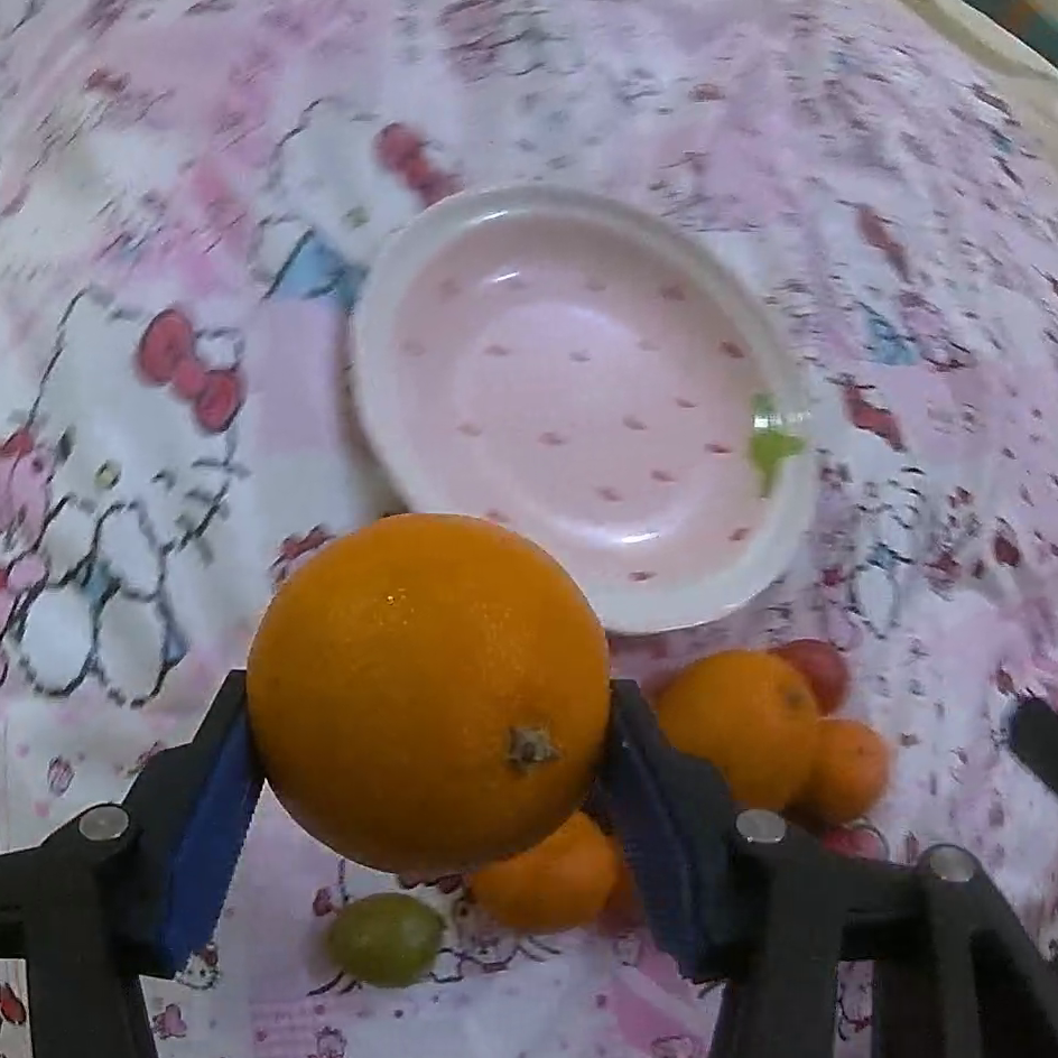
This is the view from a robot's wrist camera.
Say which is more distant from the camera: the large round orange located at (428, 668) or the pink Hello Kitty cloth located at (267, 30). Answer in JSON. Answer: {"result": "pink Hello Kitty cloth"}
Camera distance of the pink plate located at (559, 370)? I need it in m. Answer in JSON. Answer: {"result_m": 0.282}
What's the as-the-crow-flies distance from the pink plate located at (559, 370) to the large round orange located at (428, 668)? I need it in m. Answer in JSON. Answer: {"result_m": 0.214}
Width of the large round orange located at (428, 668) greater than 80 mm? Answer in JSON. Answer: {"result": false}
